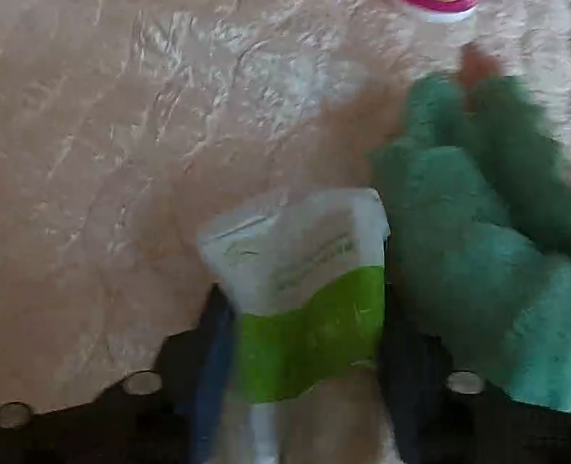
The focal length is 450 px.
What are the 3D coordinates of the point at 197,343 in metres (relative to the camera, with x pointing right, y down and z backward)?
(-0.019, 0.024, -0.093)

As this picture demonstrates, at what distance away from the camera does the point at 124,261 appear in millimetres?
146

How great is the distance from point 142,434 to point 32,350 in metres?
0.089

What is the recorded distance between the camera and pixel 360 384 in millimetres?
94

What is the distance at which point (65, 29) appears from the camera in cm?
19.4

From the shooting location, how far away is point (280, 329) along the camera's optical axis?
110 mm

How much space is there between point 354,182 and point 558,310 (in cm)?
8.5

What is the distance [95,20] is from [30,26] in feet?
0.141

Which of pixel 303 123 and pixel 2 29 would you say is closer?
pixel 303 123

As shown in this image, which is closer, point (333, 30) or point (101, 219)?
point (101, 219)

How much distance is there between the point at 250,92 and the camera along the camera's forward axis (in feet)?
0.559

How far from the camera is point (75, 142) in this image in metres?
0.166

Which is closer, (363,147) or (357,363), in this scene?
(357,363)

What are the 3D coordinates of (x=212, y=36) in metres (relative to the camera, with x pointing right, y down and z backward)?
(-0.033, -0.086, -0.184)

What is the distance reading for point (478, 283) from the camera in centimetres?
10.0

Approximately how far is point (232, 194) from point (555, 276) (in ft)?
0.344

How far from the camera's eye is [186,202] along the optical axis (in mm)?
153

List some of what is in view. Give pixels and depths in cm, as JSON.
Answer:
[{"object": "green fuzzy glove", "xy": [494, 250], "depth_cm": 10.0}]
